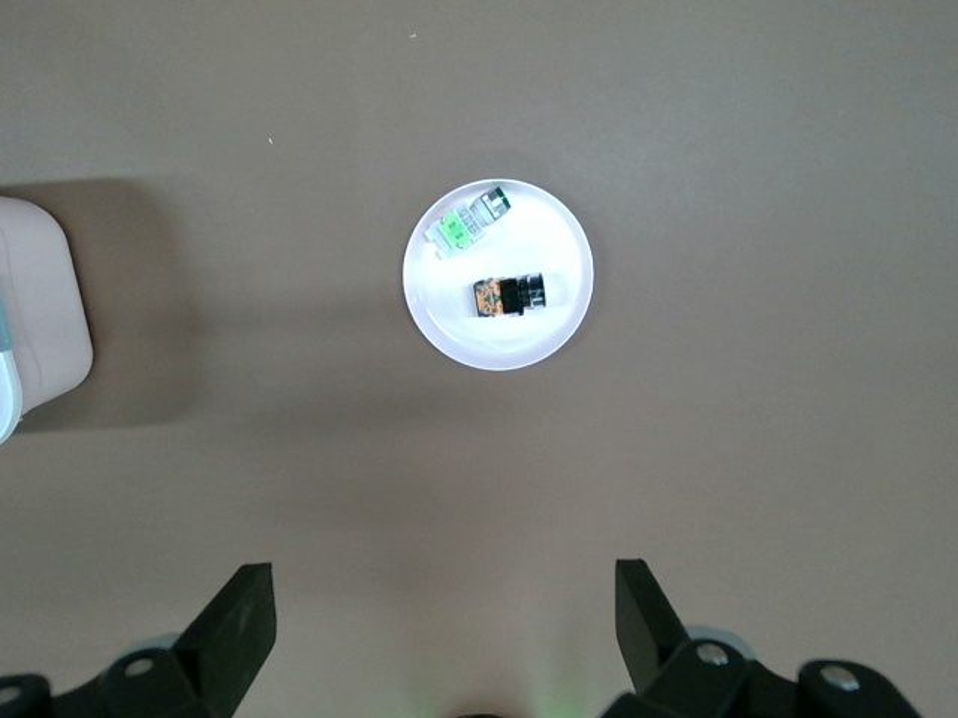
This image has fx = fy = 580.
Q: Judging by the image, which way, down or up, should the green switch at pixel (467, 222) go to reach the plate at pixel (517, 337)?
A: down
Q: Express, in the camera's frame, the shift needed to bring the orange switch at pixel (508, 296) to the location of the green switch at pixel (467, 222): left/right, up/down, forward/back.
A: 0.038 m to the left, 0.068 m up, 0.017 m back
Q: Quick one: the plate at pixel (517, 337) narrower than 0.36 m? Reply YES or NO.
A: YES
